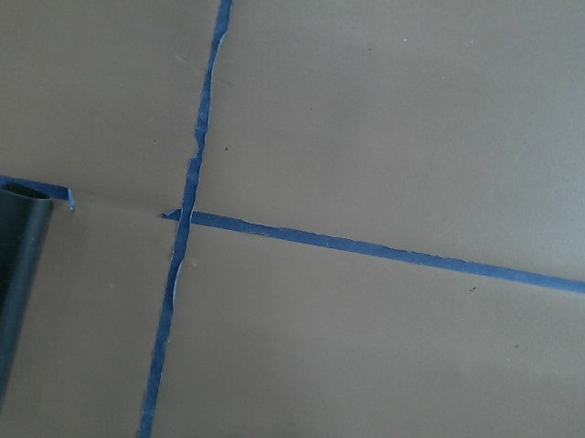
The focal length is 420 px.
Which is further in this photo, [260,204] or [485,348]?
[485,348]

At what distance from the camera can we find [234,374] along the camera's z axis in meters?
0.34

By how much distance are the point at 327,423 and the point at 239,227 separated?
0.590 ft

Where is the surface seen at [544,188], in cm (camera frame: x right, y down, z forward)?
(20.9, -2.4, 35.2)

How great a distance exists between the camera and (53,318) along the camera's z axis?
32.8 cm

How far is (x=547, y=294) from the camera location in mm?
359

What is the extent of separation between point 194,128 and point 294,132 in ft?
0.26

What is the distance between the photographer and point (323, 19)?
0.33m

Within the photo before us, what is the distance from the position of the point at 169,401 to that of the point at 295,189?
0.20m

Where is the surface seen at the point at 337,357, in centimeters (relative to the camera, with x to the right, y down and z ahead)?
(3.6, 11.5, 34.8)

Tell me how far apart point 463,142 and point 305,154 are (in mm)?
130

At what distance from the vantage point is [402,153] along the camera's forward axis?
0.34 meters

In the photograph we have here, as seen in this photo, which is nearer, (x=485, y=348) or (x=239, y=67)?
(x=239, y=67)

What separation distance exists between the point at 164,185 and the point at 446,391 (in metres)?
0.29

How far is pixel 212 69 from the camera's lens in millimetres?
324

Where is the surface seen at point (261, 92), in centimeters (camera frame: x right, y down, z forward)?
(-2.5, -9.7, 32.8)

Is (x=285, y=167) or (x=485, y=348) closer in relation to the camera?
(x=285, y=167)

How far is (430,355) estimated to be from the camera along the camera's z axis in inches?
13.96

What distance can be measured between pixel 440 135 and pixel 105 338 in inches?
12.26

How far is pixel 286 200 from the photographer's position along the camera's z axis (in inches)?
13.21

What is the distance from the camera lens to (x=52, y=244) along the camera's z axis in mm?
324
